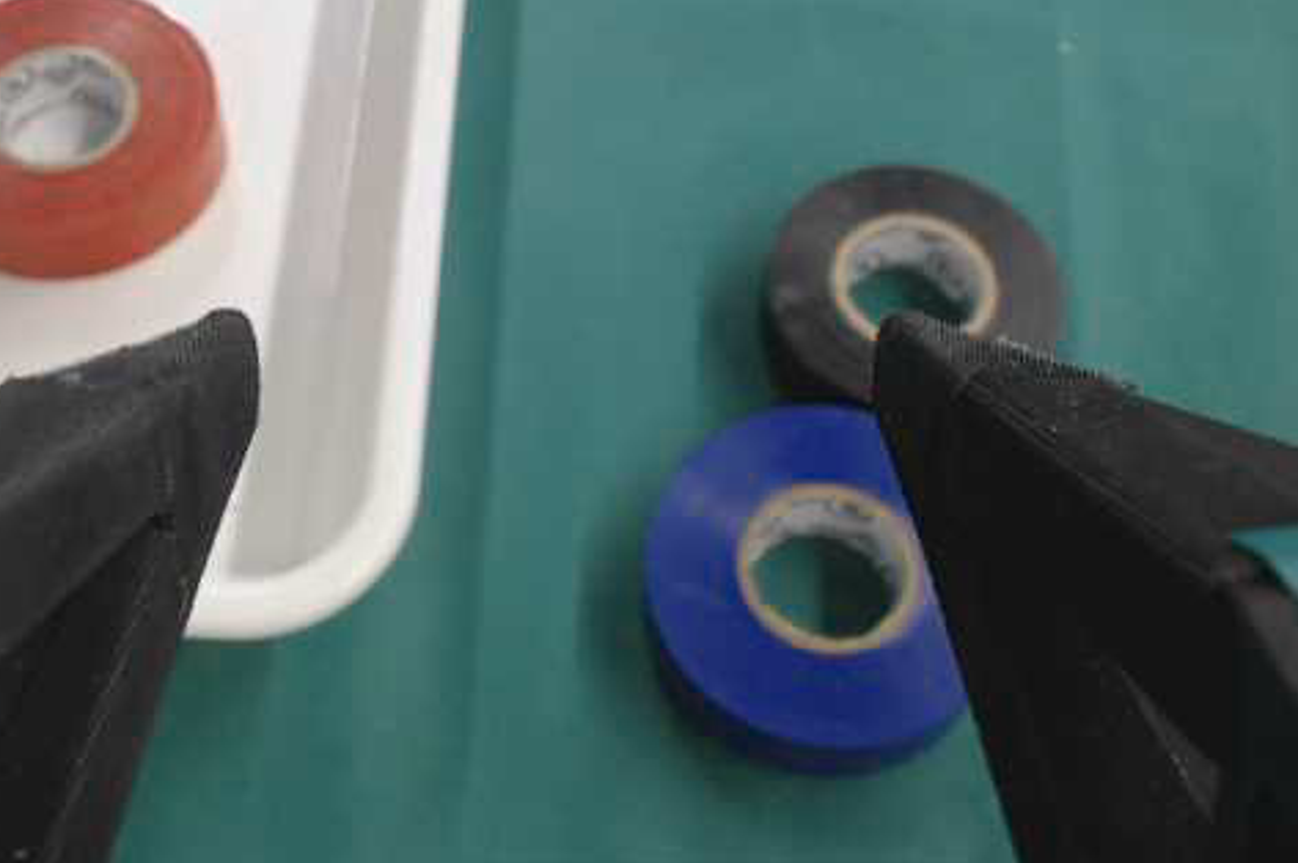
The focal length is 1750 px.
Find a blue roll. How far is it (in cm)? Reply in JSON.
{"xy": [807, 702], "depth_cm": 33.9}
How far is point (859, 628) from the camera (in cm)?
36.6
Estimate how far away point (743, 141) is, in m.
0.44
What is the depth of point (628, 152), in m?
0.44
